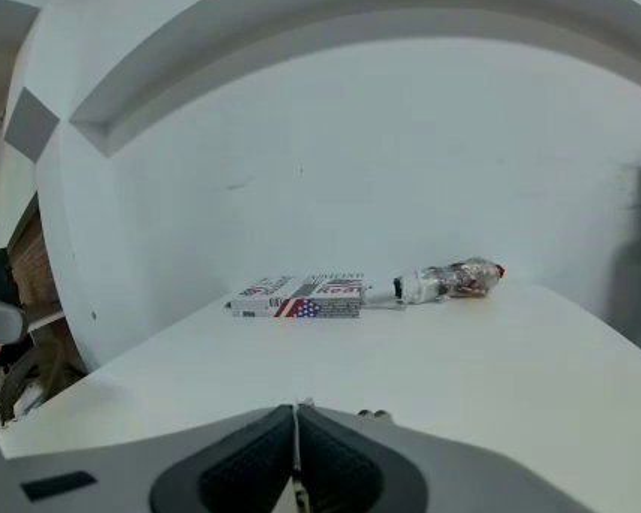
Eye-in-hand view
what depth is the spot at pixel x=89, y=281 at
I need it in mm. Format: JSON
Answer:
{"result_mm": 556}
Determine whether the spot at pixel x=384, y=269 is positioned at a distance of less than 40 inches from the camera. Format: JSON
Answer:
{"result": true}
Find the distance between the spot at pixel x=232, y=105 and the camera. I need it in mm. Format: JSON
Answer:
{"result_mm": 527}
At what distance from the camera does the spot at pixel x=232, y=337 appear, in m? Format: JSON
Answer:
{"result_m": 0.335}
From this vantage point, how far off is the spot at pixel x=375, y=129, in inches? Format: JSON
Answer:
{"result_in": 18.6}
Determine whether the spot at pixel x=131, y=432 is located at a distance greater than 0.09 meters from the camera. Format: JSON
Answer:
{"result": true}
